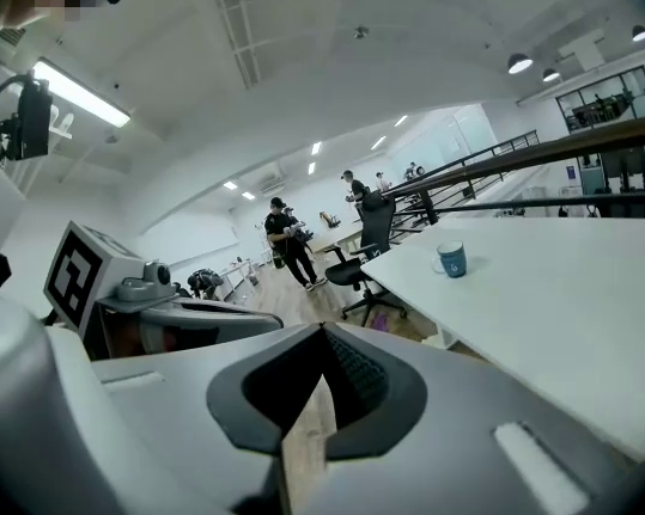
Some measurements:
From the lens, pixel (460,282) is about 0.4 m away.
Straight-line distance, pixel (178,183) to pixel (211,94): 1.4 m.
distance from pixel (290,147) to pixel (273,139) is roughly 0.3 m
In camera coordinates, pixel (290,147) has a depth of 2.3 m.
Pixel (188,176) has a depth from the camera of 2.2 m.
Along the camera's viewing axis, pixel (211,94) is 1.8 m out.
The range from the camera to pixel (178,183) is 2.2 m.
